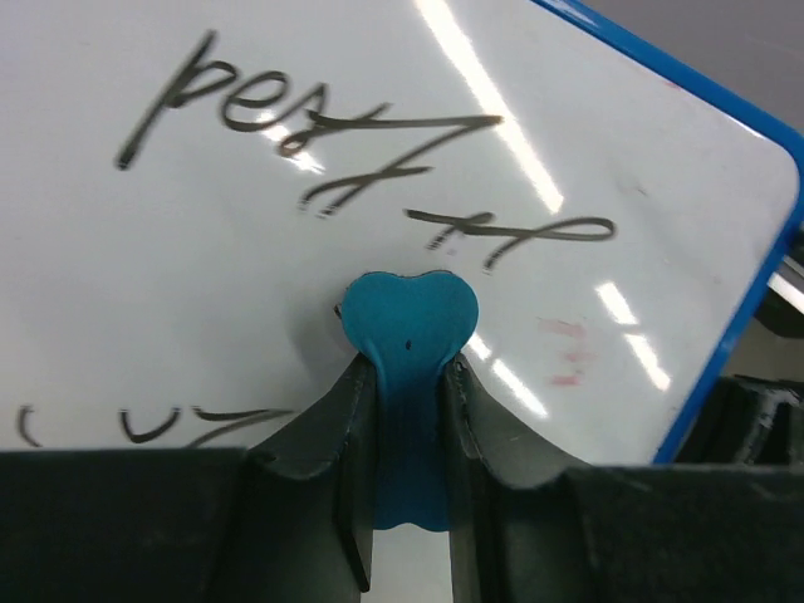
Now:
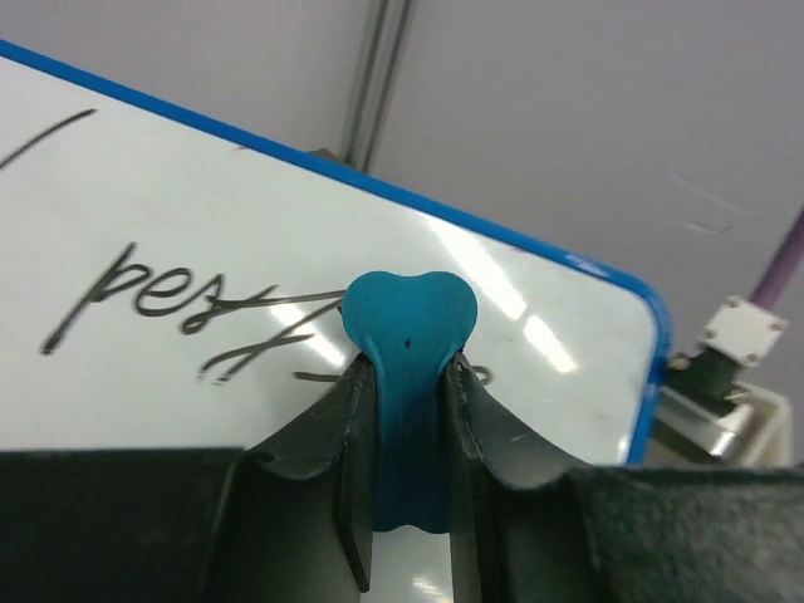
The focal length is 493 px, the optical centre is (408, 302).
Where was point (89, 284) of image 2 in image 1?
[165, 83]
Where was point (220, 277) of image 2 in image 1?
[323, 87]
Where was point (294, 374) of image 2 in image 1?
[406, 212]
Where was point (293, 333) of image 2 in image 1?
[408, 164]
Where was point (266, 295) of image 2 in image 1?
[378, 116]
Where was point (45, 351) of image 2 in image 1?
[121, 165]
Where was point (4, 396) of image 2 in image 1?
[84, 215]
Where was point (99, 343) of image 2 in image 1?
[184, 160]
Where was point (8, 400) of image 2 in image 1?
[89, 219]
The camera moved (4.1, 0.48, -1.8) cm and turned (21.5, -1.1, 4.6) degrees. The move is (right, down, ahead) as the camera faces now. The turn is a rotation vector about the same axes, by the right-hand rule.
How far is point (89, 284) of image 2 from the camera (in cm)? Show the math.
In image 1: (165, 83)
Lens distortion: small
Without the rotation = (165, 83) rotated by (-21.5, 1.1, -4.6) degrees = (187, 299)
Parallax in x = 187 - 89 = 98 px
Pixels from centre = 187 - 408 = -221 px
Depth = (focal length × move right - pixels from centre × move ahead) / parallax = (493 × 4.1 - (-221) × (-1.8)) / 98 = (2021.3 - 397.8) / 98 = 1623.5 / 98 = 16.6 cm
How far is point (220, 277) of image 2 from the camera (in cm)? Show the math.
In image 1: (323, 87)
Lens distortion: small
Without the rotation = (323, 87) rotated by (-21.5, 1.1, -4.6) degrees = (331, 291)
Parallax in x = 331 - 220 = 111 px
Pixels from centre = 331 - 408 = -77 px
Depth = (focal length × move right - pixels from centre × move ahead) / parallax = (493 × 4.1 - (-77) × (-1.8)) / 111 = (2021.3 - 138.6) / 111 = 1882.7 / 111 = 17.0 cm
